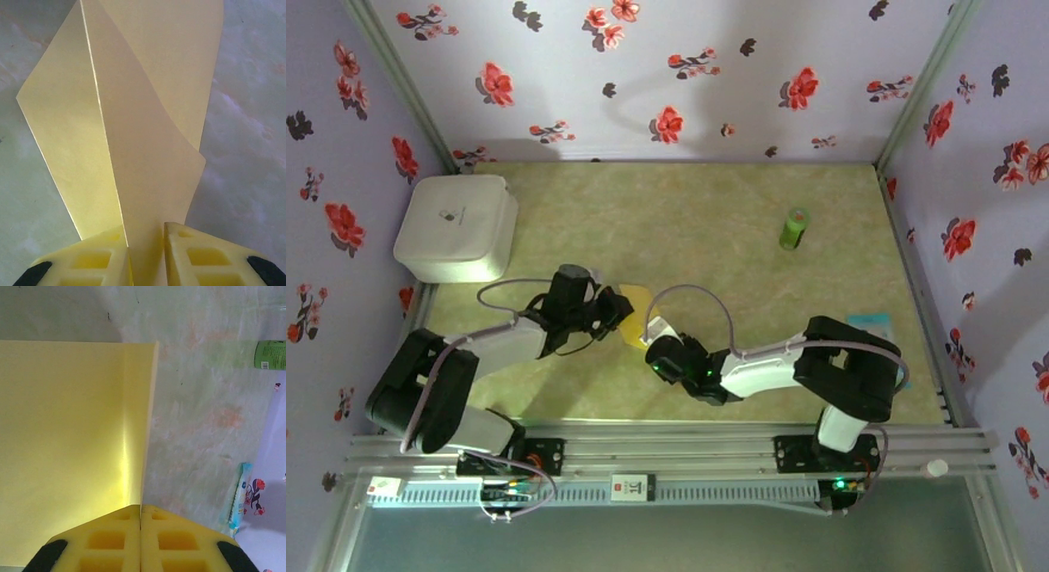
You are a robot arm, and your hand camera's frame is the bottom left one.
Query: Distance from camera to the sheet located at (49, 441): does it exceed 23 centimetres? Reply YES or NO.
Result: NO
Query: From the camera, how far is the surface at (151, 327)? Roughly is fine. Say it as you would aloud.
Result: seventeen centimetres
Query: Is the surface at (23, 528) nearer to the camera than the surface at (142, 392), or the other way round?
Result: the surface at (23, 528)
Query: I'd like the distance from the camera to the surface at (4, 404). Roughly is fine. Say it as you would aloud.
Result: ten centimetres
Query: In terms of distance from the camera, does the surface at (278, 464) exceed the surface at (57, 388)? Reply YES or NO.
Result: YES
Query: Between the surface at (23, 528) and the sheet located at (49, 441), what's the distance? Roughly is fine. Say it as you would aloud.
Result: five centimetres
